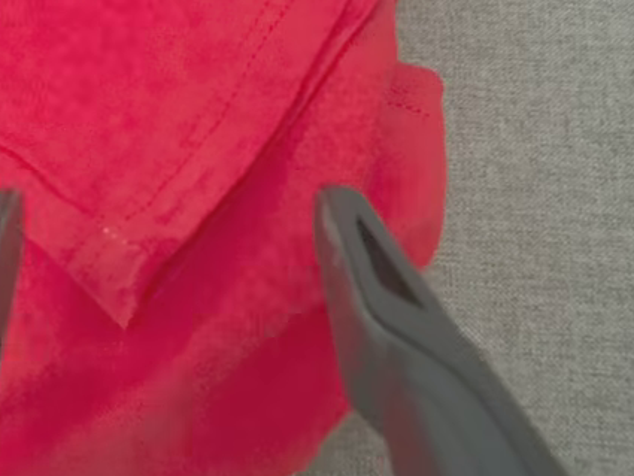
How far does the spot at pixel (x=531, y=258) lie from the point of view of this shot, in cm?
Close to 17.6 cm.
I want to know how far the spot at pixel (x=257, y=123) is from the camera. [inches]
It's roughly 5.8 in from the lens.
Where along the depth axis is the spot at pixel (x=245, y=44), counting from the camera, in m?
Close to 0.154 m.
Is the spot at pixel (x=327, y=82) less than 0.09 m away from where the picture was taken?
Nope
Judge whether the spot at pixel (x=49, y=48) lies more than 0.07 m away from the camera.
Yep
